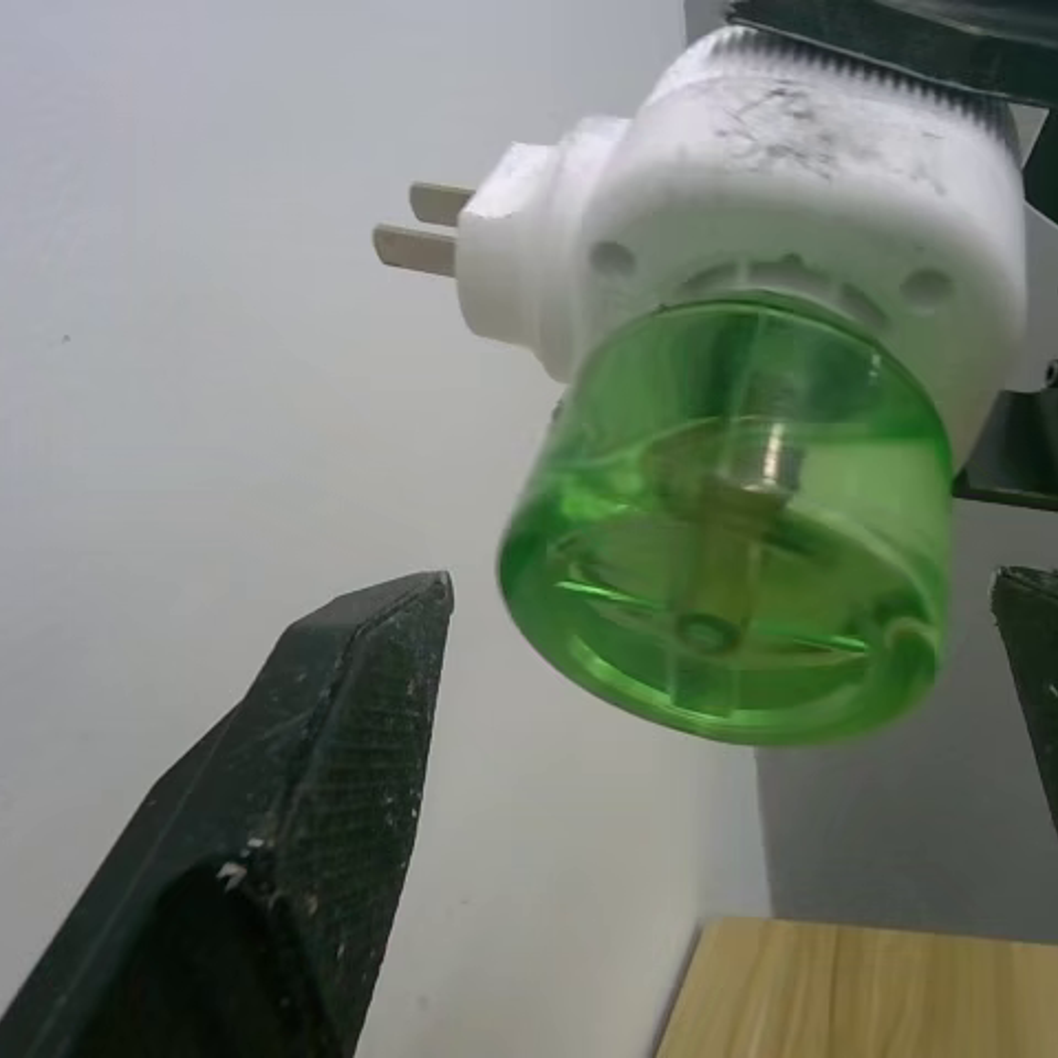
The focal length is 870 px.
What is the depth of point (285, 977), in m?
0.062
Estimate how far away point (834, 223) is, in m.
0.087
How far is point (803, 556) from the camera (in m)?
0.083
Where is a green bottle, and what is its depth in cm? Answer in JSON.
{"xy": [724, 552], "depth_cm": 8.4}
